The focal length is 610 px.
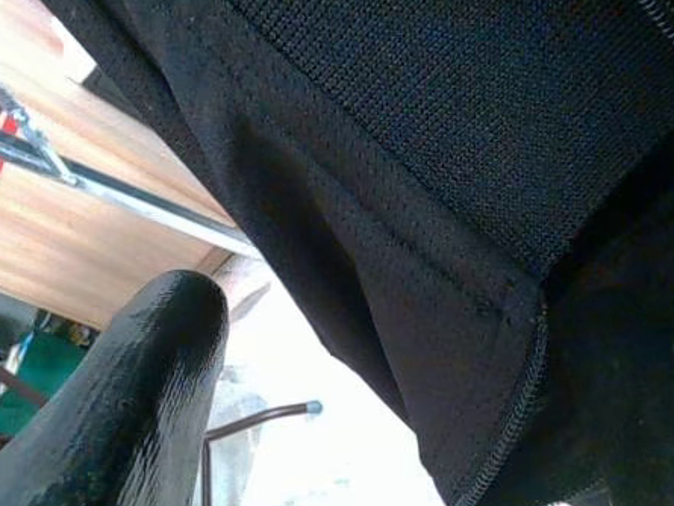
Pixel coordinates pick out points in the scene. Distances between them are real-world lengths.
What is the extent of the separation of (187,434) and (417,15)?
0.207ft

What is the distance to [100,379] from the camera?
68 millimetres

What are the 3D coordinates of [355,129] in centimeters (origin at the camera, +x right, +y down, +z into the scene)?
(0.2, -1.7, 8.5)

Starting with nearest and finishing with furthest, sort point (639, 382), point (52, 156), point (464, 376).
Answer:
1. point (639, 382)
2. point (464, 376)
3. point (52, 156)

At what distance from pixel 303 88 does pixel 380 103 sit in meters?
0.01

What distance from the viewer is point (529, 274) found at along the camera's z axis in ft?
0.29

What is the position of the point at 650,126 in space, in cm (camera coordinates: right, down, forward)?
(4.5, -1.8, 8.6)

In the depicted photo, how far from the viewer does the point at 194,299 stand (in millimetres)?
93

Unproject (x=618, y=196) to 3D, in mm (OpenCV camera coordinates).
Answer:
(43, -9, 92)

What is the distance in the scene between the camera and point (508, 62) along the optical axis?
8.3cm

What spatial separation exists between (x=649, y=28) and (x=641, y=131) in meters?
0.01

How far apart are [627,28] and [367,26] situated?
3.4 cm

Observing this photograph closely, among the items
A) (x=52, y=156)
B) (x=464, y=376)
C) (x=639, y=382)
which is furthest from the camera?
(x=52, y=156)

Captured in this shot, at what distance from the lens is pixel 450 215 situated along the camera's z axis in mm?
88

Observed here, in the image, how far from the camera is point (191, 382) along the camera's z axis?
8.1cm

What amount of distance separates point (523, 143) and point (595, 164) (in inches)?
0.45

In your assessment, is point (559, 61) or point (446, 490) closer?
point (559, 61)

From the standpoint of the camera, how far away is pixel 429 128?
0.280ft

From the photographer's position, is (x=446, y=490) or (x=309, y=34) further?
(x=446, y=490)

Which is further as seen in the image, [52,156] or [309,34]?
[52,156]

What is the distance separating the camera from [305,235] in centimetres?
10.6

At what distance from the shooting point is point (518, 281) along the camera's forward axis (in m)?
0.09

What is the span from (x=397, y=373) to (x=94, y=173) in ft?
2.14
